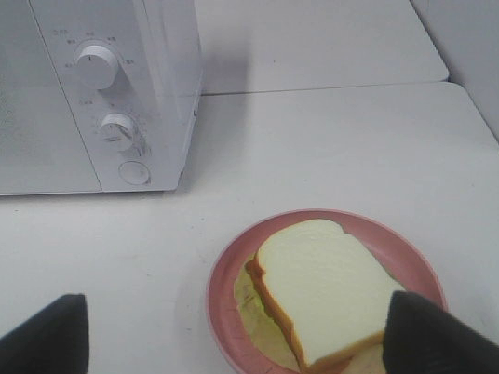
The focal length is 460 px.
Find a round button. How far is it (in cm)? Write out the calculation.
Location: (134, 172)
Opposite edges: (119, 173), (149, 173)
Apparent size = 149 - 119 = 30 px
Actual size: about 3.5 cm
Distance from the camera = focal length * actual size / apparent size = 460 * 3.5 / 30 = 53.7 cm
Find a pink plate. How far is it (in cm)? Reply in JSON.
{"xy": [397, 255], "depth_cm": 45.8}
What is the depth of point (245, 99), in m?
0.725
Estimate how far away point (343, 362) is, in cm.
37.2
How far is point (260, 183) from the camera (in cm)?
58.0
